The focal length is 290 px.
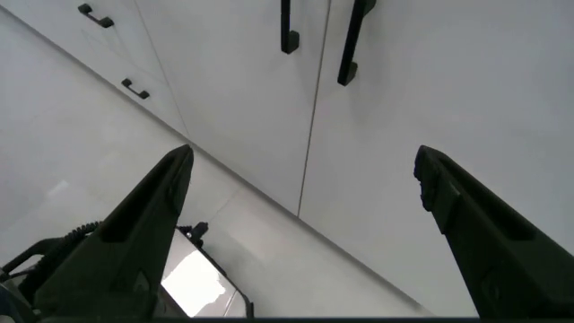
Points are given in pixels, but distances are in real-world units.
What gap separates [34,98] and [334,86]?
128.1cm

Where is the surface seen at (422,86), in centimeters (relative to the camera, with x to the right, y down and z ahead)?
(13.4, -7.3, 27.7)

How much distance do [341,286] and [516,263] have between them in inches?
29.29

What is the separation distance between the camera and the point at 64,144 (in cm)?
100.8

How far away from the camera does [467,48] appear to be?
0.749ft

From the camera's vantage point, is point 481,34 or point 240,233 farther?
point 240,233

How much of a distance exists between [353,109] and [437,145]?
0.10 m

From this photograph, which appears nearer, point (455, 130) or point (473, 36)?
point (473, 36)

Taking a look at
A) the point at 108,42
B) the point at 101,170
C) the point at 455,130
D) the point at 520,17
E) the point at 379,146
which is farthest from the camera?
the point at 101,170

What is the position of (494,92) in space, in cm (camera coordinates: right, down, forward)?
(17.6, -5.8, 23.8)

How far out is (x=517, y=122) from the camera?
0.24 meters

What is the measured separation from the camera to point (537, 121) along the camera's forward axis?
23.2cm

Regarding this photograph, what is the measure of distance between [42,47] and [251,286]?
4.428 ft

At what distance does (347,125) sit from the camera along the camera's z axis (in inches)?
15.16

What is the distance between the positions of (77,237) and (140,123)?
21.10 inches

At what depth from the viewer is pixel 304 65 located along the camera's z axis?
360 millimetres

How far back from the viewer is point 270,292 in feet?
2.47

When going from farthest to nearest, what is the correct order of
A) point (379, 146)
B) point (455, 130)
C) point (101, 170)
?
point (101, 170), point (379, 146), point (455, 130)

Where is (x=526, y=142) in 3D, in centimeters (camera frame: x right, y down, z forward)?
(21.1, -1.8, 24.9)

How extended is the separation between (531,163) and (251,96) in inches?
14.86

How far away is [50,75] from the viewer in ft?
3.81

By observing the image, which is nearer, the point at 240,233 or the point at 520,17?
the point at 520,17

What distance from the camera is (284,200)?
71.9 cm
